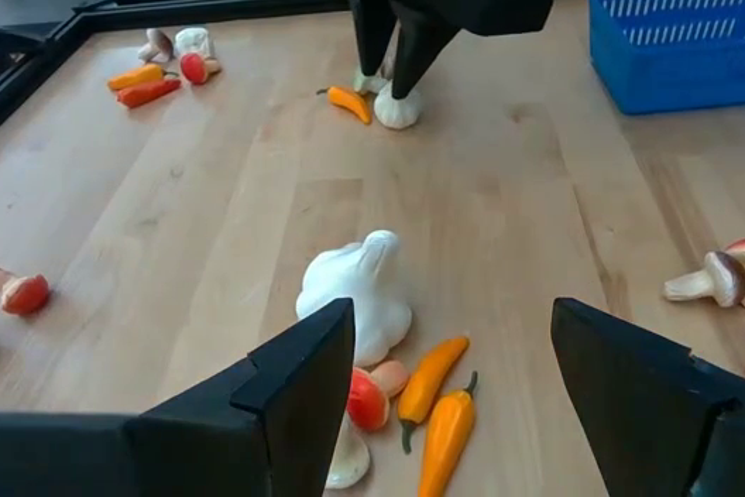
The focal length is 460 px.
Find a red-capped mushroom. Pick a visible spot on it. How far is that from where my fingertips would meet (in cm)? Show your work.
Where the fingertips would meet: at (455, 327), depth: about 11.0 cm
Red-capped mushroom: at (21, 290), depth: about 26.1 cm
Forward = object depth - fingertip depth = 26.1 - 11.0 = 15.1 cm
Right of the fingertips: about -23.6 cm
Down from the fingertips: about 0.5 cm
Total distance = sqrt(forward^2 + right^2 + down^2) = sqrt(15.1^2 + (-23.6)^2 + 0.5^2) = 28.0 cm
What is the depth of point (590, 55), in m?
0.400
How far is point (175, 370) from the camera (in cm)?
23.8
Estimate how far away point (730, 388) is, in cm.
6.3
